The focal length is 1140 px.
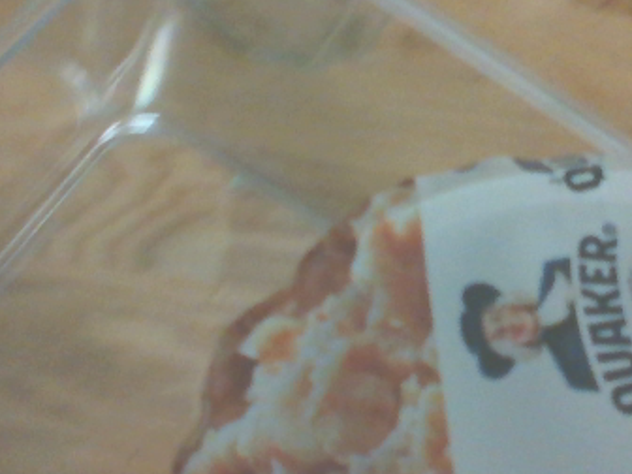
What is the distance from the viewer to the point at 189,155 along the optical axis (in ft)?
1.115

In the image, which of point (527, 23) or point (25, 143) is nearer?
point (25, 143)

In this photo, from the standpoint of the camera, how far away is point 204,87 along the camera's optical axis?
35.6 centimetres

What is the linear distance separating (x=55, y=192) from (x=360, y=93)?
11.6cm

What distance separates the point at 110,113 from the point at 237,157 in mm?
40

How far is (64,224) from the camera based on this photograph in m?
0.309

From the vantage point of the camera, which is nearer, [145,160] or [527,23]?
[145,160]

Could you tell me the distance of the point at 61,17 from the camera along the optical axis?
0.322 m

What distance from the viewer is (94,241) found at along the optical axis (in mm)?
311

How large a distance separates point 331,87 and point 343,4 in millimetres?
33

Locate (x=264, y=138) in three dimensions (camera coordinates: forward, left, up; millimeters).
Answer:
(356, 16, 31)

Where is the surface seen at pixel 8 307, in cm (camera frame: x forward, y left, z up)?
(28.9, 7.8, -1.8)

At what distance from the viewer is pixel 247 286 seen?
0.324 meters

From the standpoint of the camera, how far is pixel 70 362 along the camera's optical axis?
0.288m

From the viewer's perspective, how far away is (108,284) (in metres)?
0.305

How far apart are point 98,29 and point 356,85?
90mm

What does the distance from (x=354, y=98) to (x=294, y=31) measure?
3.2 centimetres

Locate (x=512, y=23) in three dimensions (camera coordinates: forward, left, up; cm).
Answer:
(44.4, -7.6, 8.3)

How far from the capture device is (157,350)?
301mm

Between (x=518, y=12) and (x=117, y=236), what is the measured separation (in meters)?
0.210

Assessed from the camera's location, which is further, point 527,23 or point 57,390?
point 527,23
